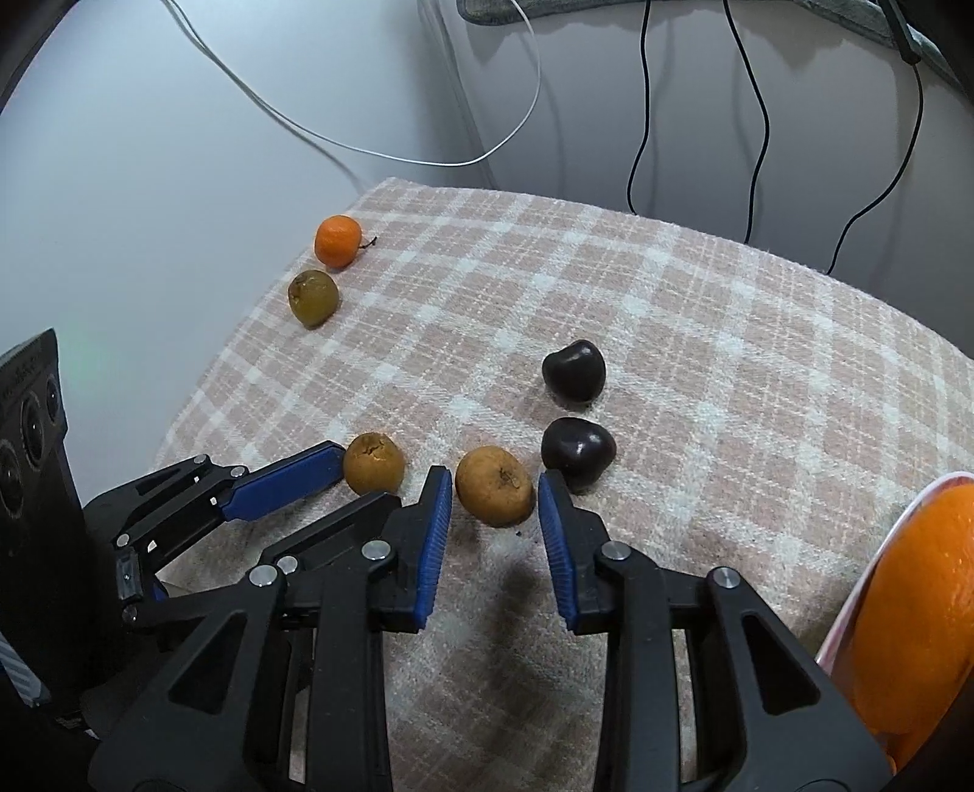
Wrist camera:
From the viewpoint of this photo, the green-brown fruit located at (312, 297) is 0.206 meters away.
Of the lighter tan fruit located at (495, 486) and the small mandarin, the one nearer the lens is the lighter tan fruit.
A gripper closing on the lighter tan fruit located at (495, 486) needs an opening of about 0.031 meters.
